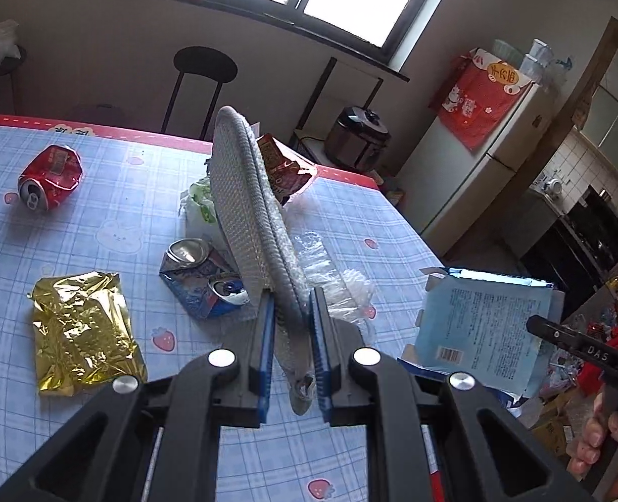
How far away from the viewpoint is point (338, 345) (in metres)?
0.090

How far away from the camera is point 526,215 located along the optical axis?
9.200ft

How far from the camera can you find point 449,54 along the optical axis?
1.455 metres

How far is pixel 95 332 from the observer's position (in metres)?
0.242

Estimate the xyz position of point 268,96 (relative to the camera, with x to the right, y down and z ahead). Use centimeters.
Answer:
(-18.8, -72.5, 132.6)

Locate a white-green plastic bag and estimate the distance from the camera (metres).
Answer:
[200,206], 0.350 metres

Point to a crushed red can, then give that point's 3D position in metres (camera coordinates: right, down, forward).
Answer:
[51,179], at (-0.336, -0.085, 0.295)

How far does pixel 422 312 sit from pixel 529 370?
0.154 m

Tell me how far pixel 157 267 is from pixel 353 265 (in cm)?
30.8

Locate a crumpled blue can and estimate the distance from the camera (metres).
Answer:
[204,278], 0.360 metres

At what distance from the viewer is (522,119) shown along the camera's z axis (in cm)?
125.5

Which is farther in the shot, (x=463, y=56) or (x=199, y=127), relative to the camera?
(x=463, y=56)

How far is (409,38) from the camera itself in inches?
54.87

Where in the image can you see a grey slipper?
[248,206]

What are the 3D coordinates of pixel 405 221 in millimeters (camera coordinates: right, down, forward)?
(212, -61, 663)

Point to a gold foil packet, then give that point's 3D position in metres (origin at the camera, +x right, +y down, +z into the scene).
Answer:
[84, 332], at (-0.212, 0.084, 0.234)

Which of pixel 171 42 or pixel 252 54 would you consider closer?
pixel 171 42

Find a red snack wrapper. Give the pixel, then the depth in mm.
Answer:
[285,168], 408 mm

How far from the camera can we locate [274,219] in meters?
0.115

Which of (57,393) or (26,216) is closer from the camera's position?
(57,393)

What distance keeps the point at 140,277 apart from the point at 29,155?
0.309 meters

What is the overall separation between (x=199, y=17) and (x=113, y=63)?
384mm

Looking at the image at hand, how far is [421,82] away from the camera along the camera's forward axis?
5.183ft
